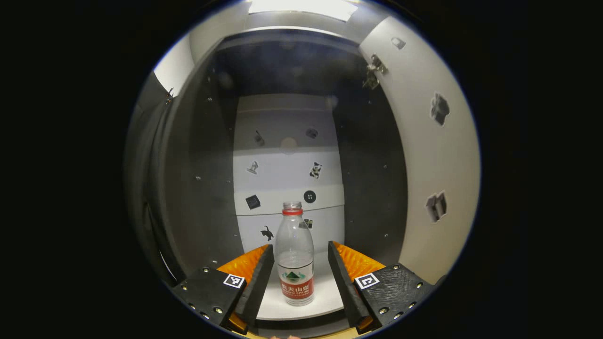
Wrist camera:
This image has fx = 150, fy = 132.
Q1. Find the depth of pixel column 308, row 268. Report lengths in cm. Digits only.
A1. 17.7

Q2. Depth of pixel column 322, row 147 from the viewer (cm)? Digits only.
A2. 48.2

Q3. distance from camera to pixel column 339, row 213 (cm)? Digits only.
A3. 44.5

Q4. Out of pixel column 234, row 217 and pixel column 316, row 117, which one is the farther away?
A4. pixel column 316, row 117

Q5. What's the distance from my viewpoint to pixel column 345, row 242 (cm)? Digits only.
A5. 41.9

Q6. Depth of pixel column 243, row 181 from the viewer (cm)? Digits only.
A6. 41.4

